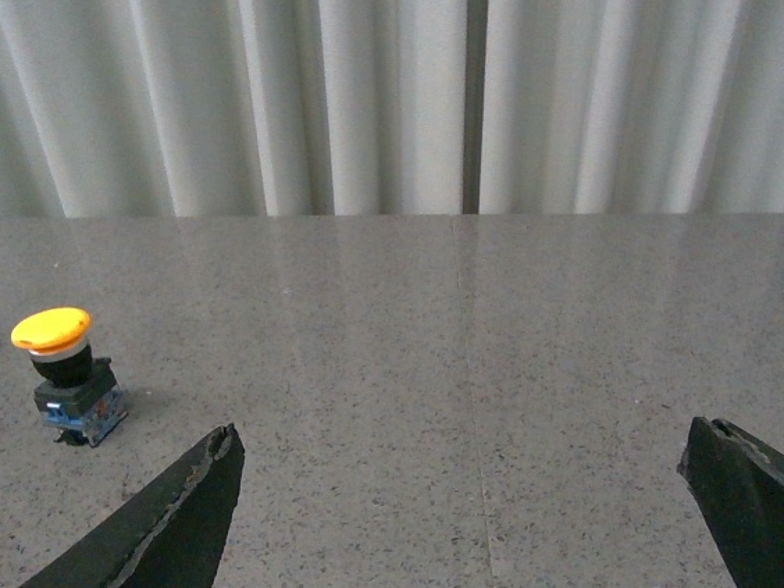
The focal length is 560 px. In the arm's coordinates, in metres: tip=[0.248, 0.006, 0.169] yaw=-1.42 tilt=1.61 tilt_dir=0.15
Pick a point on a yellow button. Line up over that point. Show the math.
Yellow button: at (67, 371)
Going straight down, the gripper lands: below the image
Gap right in the image: about -0.198 m
Gap up in the image: about 0.179 m
Image right, in the arm's axes = (cos(yaw), sin(yaw)) = (cos(-1.42), sin(-1.42)) = (0.150, -0.989)
Image up, in the arm's axes = (-sin(yaw), cos(yaw)) = (0.989, 0.150)
Move = gap right * image right + gap up * image up = -0.198 * (0.150, -0.989) + 0.179 * (0.989, 0.150) = (0.147, 0.223) m
Goal = tip + move = (0.248, 0.006) + (0.147, 0.223) = (0.395, 0.229) m
Length of the move = sqrt(0.147^2 + 0.223^2) = 0.267 m
Lined up to begin with (within 0.02 m)? 0.267 >= 0.02, so no
